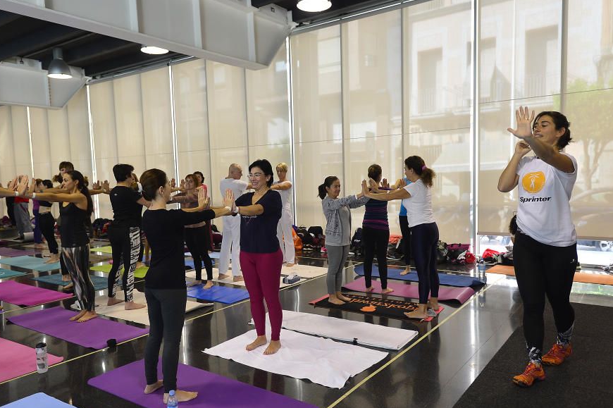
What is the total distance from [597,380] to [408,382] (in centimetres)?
125

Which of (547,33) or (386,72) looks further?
(386,72)

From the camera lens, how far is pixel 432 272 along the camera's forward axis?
4.77 m

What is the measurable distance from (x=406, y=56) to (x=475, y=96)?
55.9 inches

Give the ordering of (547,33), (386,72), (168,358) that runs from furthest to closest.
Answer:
(386,72), (547,33), (168,358)

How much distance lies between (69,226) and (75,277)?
0.54 metres

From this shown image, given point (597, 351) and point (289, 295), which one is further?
point (289, 295)

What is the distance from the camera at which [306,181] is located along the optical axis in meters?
9.62

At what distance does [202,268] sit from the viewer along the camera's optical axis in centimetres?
738

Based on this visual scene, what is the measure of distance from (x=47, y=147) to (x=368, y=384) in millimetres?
15098

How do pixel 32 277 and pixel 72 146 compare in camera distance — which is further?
pixel 72 146

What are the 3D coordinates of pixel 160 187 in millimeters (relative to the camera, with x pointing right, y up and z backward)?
(-950, 105, -2929)

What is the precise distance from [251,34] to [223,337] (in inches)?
236

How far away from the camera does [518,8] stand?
7115 millimetres

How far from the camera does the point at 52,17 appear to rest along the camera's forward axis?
5658 millimetres

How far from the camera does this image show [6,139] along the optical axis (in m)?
16.1

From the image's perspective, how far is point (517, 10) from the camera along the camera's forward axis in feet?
23.4

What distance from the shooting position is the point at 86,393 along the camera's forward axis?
126 inches

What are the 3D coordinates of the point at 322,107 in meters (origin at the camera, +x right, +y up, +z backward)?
(0.32, 1.95, -9.22)

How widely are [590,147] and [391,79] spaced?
3362mm

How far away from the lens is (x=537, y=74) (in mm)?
7031

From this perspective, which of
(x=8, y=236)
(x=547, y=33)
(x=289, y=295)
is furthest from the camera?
(x=8, y=236)

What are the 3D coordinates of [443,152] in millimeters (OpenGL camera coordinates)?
(2367, 888, -7920)
